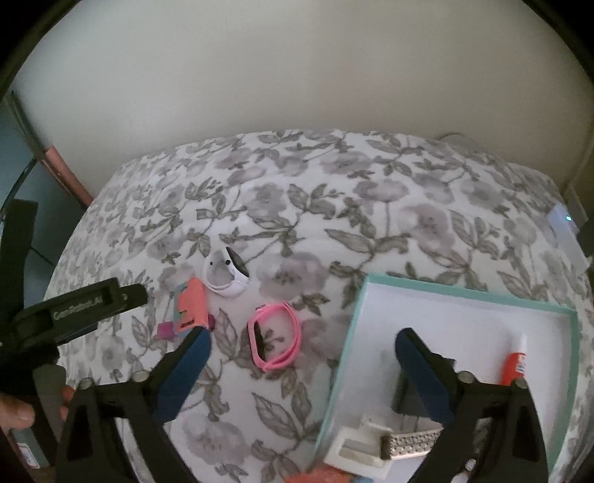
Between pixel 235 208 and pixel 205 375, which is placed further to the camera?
pixel 235 208

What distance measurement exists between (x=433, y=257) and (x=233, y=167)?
33.8cm

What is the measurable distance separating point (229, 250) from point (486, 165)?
41.6cm

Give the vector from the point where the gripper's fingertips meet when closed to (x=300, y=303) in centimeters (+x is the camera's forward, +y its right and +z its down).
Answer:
(9.1, -0.1, 0.4)

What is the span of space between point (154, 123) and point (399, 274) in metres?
0.687

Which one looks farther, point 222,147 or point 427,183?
point 222,147

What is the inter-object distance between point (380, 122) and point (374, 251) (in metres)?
0.284

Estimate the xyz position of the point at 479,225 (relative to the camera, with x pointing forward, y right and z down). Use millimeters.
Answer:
(217, 221, -45)

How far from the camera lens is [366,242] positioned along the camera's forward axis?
0.237m

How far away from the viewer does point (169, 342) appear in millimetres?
226

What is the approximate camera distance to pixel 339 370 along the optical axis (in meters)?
0.156

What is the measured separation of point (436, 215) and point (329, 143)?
21.0cm

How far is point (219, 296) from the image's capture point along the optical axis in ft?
0.795

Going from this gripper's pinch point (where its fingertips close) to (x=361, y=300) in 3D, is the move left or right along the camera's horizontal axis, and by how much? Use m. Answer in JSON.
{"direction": "right", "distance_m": 0.049}

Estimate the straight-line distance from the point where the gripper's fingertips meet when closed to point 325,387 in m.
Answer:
0.090

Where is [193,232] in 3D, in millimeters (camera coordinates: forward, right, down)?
(301, -153, -41)

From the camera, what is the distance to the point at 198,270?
267mm

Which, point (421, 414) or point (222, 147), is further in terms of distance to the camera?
point (222, 147)

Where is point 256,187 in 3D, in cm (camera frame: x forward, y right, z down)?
(31.9, -6.4, -10.9)

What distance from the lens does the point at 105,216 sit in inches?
16.65

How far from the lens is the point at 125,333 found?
24.3cm

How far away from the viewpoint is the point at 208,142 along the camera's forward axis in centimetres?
44.8

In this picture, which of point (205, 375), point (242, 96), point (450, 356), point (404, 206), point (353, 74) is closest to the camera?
point (450, 356)

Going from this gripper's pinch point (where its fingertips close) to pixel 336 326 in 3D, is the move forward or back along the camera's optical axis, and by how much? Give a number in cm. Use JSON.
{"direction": "forward", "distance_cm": 7.4}

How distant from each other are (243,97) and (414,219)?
406 millimetres

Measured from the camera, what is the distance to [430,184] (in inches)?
10.27

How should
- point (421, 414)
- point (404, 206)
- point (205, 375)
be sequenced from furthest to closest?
point (404, 206) > point (205, 375) > point (421, 414)
